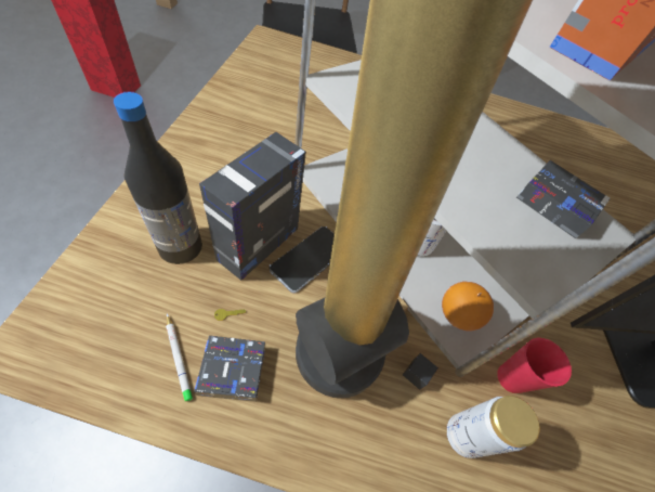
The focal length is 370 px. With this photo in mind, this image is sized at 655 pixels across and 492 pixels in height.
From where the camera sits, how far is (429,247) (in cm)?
68.5

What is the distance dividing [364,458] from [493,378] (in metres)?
0.25

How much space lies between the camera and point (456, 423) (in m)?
0.53

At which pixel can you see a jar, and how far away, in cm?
(494, 427), 44.0 cm

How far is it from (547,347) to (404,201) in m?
0.45

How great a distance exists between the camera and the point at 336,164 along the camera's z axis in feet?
2.70

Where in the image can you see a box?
[254, 203]

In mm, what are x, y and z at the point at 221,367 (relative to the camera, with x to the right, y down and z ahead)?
(-154, 176, 540)

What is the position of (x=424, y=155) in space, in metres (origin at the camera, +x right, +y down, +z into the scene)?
(0.061, -0.057, 0.232)

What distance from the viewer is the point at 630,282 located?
766 millimetres

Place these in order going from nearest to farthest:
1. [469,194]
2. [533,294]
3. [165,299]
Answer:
[533,294], [469,194], [165,299]

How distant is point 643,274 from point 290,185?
2.523ft

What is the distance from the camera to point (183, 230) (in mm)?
589

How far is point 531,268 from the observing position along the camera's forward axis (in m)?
0.46

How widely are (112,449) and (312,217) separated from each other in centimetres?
100.9

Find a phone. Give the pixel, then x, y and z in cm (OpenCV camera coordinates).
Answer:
(304, 260), at (-4.2, 2.7, 68.2)

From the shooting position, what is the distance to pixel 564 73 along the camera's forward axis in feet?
1.00

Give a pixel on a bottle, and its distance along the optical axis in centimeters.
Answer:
(158,185), 49.8 centimeters

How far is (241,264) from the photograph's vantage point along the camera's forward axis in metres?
0.61

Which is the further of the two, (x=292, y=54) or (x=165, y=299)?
(x=292, y=54)

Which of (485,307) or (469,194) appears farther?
(485,307)
